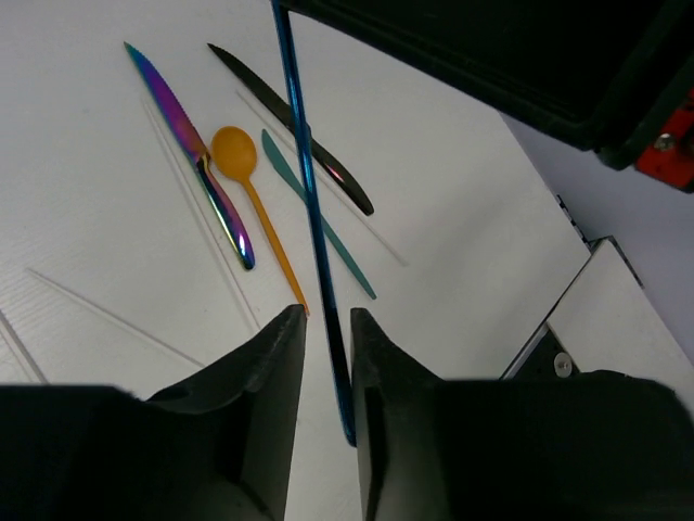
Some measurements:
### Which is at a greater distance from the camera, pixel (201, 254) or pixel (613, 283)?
Pixel (613, 283).

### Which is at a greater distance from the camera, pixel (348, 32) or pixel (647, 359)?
Pixel (647, 359).

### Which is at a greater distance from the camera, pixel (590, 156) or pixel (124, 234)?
Pixel (590, 156).

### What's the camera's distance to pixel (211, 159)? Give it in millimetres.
362 mm.

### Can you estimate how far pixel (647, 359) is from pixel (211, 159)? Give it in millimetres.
601 mm.

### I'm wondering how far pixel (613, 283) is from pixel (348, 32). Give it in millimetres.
606 mm.

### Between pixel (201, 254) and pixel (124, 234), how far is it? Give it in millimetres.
58 mm.

